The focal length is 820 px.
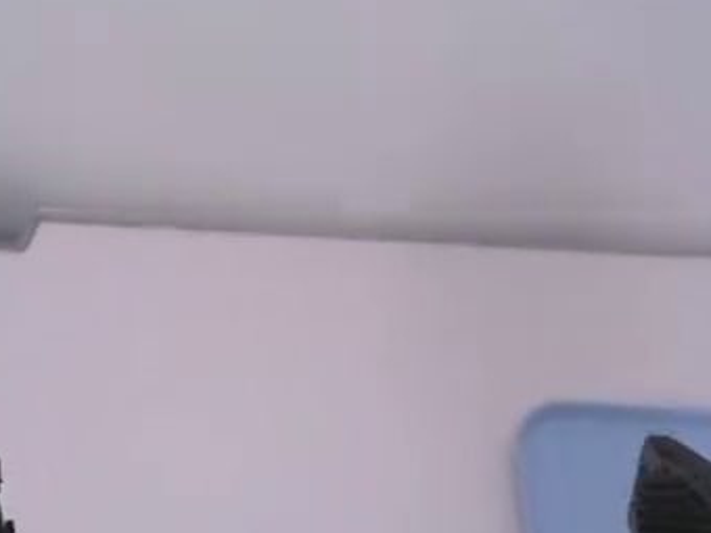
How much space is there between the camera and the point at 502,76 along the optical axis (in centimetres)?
52.7

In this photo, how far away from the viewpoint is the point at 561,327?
0.557 m

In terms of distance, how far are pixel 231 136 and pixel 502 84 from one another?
18.8 cm

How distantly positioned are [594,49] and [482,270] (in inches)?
6.71

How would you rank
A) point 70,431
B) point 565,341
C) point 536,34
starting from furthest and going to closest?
point 565,341, point 536,34, point 70,431

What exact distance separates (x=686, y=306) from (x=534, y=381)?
0.444ft

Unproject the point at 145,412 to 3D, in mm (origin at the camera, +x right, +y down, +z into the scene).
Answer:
(-124, 85, 486)

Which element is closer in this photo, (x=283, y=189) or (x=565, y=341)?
(x=565, y=341)

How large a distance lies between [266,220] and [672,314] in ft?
0.960

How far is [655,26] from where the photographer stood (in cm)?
49.9

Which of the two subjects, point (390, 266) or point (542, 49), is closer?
point (542, 49)

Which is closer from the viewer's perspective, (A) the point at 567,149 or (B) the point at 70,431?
(B) the point at 70,431

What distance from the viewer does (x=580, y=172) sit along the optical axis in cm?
58.1

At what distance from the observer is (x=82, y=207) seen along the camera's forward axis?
61.2 centimetres

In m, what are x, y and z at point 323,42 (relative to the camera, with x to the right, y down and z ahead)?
(-0.020, -0.142, 0.510)

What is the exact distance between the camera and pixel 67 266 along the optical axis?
1.852 ft

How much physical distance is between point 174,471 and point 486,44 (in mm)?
315

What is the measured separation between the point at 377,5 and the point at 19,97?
0.253m

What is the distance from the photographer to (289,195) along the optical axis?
0.601 metres

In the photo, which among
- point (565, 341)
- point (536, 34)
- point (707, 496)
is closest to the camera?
point (707, 496)

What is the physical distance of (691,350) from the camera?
1.801 ft

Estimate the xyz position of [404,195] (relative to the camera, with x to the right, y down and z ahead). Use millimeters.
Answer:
(35, -52, 599)

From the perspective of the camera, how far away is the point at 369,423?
0.493 meters
